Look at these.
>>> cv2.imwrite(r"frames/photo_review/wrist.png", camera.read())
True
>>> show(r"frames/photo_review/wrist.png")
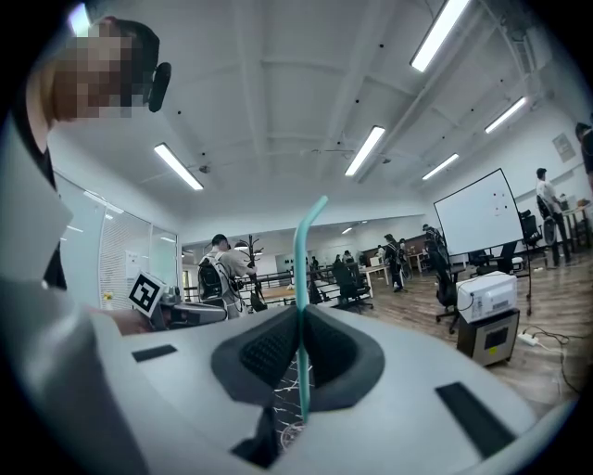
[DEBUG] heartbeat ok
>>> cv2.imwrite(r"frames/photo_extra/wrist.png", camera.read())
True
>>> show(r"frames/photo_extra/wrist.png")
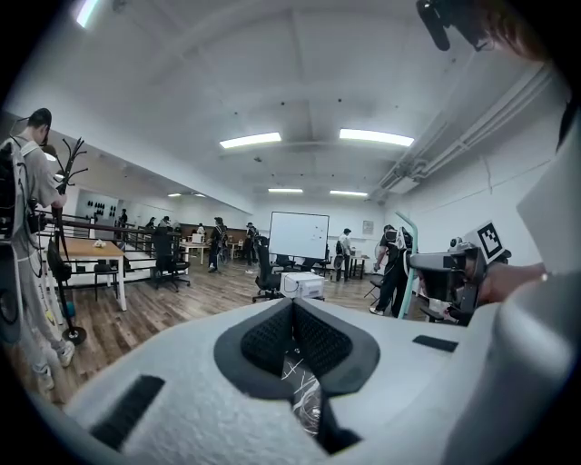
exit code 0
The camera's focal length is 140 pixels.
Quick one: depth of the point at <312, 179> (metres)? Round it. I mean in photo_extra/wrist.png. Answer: 4.7 m.
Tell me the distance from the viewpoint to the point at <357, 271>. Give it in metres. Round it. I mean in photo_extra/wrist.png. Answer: 4.8 m.
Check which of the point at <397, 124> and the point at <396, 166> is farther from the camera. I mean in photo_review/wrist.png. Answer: The point at <396, 166>.
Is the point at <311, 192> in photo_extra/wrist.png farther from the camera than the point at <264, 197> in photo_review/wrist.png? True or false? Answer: True.
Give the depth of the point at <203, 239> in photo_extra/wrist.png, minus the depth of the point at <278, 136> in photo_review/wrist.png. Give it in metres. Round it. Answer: 1.3 m.
